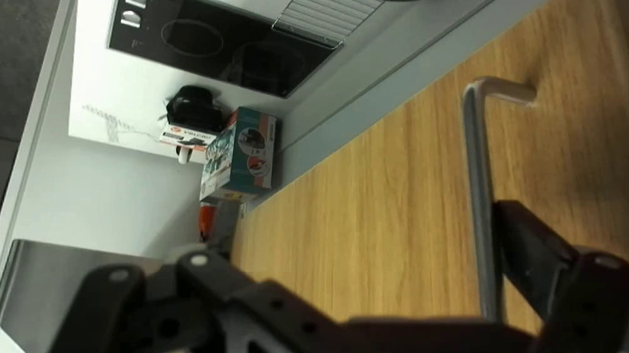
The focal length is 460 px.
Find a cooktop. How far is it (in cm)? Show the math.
Location: (185, 31)
Edge pixels: (113, 9), (315, 70)
Apparent size = √((315 − 113)² + (70 − 9)²) = 211 px
Real size ≈ 50.6 cm
Depth = focal length × real size / apparent size = 460 × 50.6 / 211 = 110.3 cm
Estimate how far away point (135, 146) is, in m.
1.822
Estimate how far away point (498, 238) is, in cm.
15.2
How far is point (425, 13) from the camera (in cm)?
91.7
